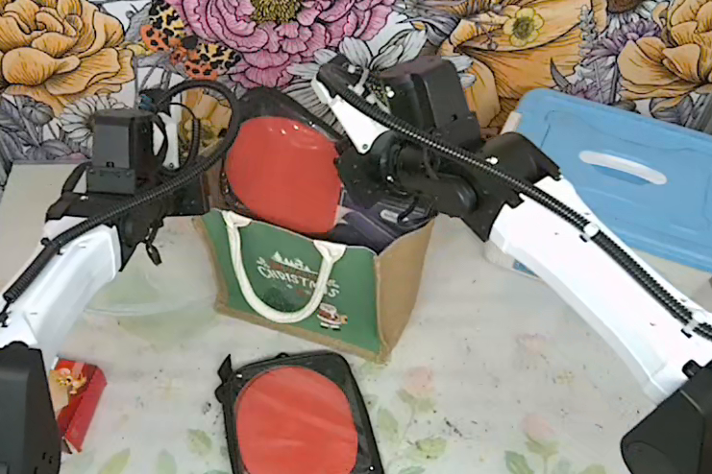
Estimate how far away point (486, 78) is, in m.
1.155
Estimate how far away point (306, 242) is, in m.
0.838
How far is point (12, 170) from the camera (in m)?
1.246
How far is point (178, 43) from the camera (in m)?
1.113
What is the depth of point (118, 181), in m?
0.719
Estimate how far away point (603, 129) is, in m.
1.045
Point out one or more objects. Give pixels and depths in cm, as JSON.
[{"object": "green burlap Christmas canvas bag", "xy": [332, 293], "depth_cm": 94.0}, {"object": "red snack packet", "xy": [77, 388], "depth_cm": 92.8}, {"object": "blue lid plastic storage box", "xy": [689, 199], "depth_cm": 95.0}]
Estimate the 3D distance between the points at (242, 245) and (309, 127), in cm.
16.9
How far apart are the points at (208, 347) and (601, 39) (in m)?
0.742
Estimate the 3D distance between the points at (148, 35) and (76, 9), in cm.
10.7
